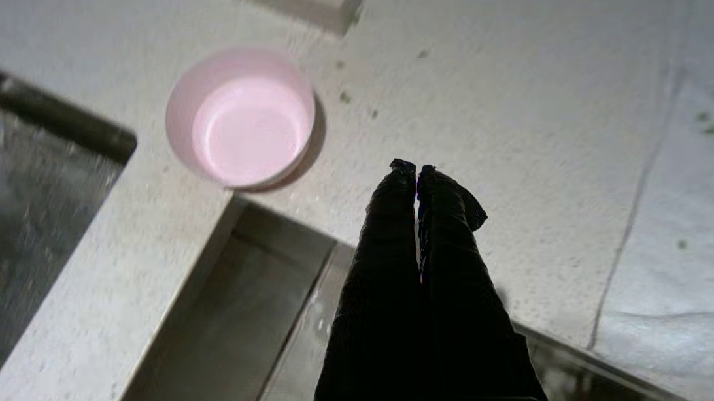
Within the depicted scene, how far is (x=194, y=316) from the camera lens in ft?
1.316

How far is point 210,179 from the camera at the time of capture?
1.192 feet

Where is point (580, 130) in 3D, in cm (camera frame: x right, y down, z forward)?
(19.9, -6.3, 37.3)

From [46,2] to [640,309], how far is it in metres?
0.604

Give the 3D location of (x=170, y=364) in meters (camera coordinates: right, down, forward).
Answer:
(-0.169, 0.149, 0.386)

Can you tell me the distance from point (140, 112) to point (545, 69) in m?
0.374

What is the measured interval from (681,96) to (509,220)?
20.1 centimetres

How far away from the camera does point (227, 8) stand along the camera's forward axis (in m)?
0.418

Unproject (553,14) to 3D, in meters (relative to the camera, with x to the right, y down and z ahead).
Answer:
(0.190, -0.180, 0.408)

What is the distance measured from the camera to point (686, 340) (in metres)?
0.314

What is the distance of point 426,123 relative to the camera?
382 mm

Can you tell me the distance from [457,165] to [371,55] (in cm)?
13.3

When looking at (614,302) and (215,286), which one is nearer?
(614,302)

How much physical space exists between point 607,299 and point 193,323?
36.4cm

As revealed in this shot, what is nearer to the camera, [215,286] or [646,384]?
[646,384]

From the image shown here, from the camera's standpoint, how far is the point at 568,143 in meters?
0.371

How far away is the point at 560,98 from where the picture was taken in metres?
0.383

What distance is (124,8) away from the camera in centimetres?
42.2

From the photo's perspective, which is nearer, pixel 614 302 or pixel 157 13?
pixel 614 302

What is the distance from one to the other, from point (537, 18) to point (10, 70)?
0.501 meters

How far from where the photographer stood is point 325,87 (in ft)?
1.296
